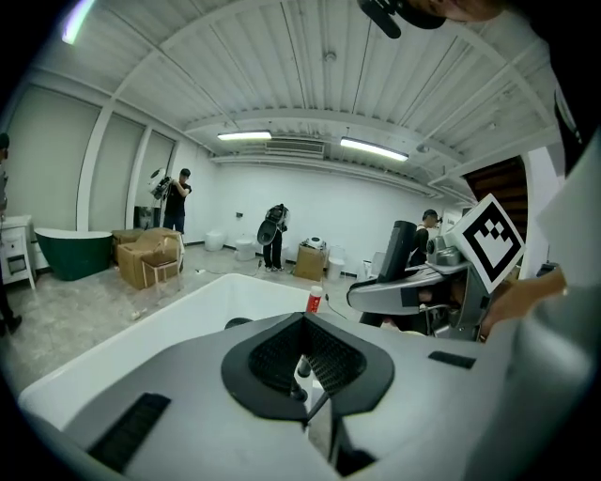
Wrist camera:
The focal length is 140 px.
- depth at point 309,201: 345.9 centimetres
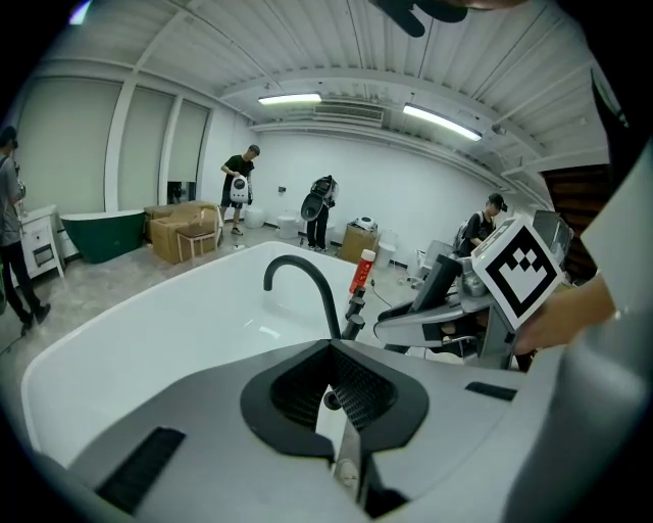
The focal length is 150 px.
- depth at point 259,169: 357.9 centimetres
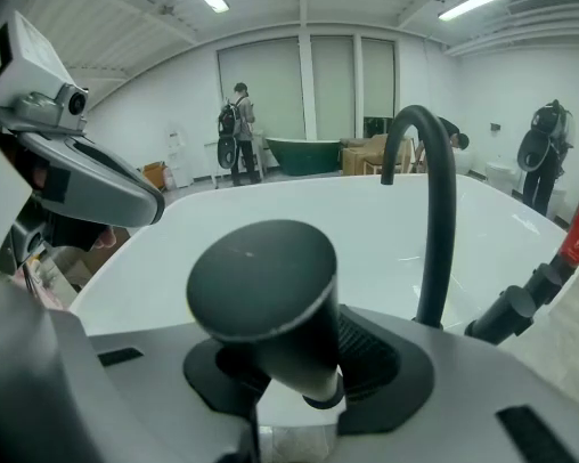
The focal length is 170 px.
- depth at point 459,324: 45.4 centimetres
